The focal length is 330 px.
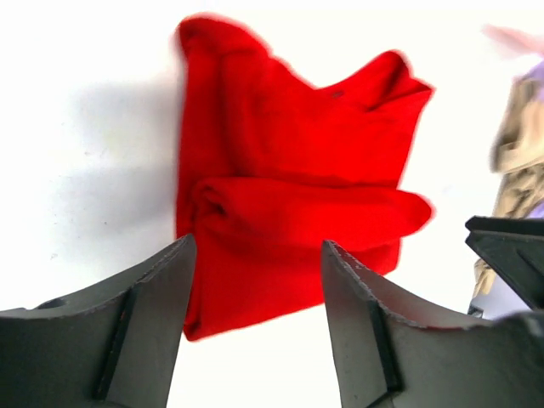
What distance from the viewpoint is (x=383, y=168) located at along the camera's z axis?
30.6 centimetres

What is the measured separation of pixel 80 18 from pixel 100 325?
0.15m

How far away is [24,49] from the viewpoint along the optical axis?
0.468ft

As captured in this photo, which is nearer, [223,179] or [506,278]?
[223,179]

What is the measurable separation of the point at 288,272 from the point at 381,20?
222 millimetres

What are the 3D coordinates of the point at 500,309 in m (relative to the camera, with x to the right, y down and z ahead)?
(0.486, 0.219, 0.696)

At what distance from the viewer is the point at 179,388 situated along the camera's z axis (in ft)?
0.81

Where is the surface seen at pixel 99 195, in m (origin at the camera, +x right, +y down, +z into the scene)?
(-0.092, -0.006, 0.177)

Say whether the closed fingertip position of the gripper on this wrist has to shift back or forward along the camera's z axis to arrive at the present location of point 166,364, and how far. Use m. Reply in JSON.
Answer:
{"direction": "back", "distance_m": 0.038}

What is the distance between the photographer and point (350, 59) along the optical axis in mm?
267

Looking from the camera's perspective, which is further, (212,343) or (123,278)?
(212,343)

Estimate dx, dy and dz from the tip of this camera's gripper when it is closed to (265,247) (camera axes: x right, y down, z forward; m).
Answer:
(0.002, 0.010, 0.077)

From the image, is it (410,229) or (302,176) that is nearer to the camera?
(302,176)

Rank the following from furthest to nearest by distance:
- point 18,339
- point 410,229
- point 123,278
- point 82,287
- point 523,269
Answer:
point 410,229 → point 523,269 → point 82,287 → point 123,278 → point 18,339

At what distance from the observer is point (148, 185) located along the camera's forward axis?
193 mm

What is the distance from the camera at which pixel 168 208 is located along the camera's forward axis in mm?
204

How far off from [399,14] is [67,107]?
0.28 metres

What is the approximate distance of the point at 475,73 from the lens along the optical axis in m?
0.41

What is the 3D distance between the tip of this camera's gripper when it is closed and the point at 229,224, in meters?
0.06

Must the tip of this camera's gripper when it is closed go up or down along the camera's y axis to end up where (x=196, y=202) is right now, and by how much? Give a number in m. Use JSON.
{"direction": "up", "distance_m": 0.020}

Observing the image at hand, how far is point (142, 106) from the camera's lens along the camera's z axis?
17.9 cm

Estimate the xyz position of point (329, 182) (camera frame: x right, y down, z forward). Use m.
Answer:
(0.047, -0.019, 0.266)

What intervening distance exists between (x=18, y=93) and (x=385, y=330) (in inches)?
6.80

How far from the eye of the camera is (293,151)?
23.6cm

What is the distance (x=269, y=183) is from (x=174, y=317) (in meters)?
0.12

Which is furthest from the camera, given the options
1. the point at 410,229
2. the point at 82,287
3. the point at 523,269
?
the point at 410,229

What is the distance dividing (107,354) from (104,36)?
151 millimetres
